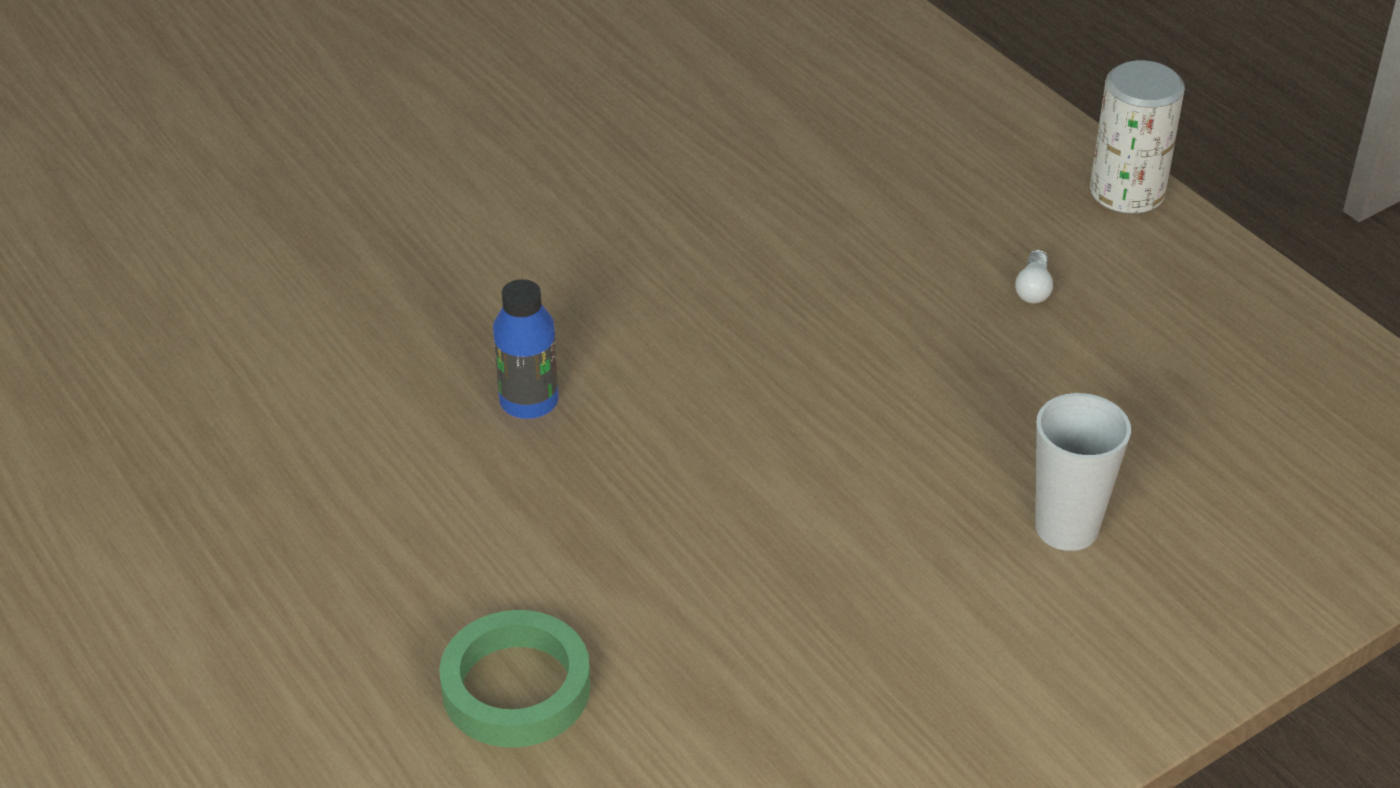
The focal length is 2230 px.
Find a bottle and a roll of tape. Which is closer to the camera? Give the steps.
Bottle: pixel (525, 352), depth ≈ 171.5 cm
Roll of tape: pixel (527, 719), depth ≈ 151.4 cm
Compare the depths: 151.4 < 171.5
Closer: roll of tape
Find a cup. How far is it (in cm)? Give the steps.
Pixel: (1076, 467)
Opposite edges: (1046, 542), (1093, 395)
Size in the image = √((1093 − 1046)² + (542 − 395)²) = 154 px
Real size ≈ 11.7 cm
Distance = focal length × real size ÷ size in the image = 2230 × 11.7 ÷ 154 = 169.4 cm
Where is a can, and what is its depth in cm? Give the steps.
Pixel: (1136, 136)
Opposite edges: (1125, 213), (1148, 61)
Size in the image = √((1148 − 1125)² + (213 − 61)²) = 154 px
Real size ≈ 13.4 cm
Distance = focal length × real size ÷ size in the image = 2230 × 13.4 ÷ 154 = 194.0 cm
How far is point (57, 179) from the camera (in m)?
1.99
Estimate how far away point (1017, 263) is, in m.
1.90
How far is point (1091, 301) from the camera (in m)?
1.87
